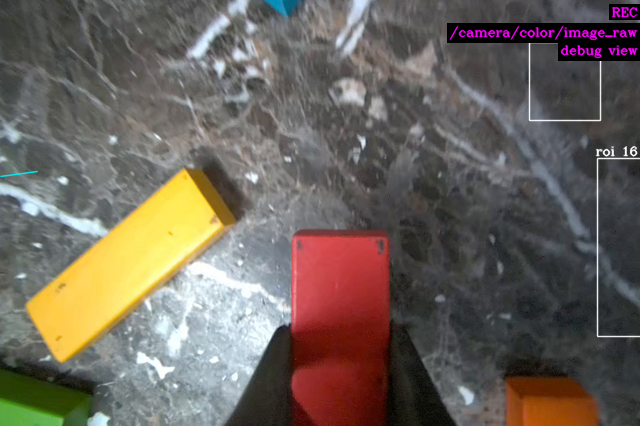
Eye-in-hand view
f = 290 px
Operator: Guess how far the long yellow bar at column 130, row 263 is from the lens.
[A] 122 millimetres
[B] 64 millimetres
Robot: [A] 122 millimetres
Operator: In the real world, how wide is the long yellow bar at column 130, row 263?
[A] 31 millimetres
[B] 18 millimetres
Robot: [A] 31 millimetres
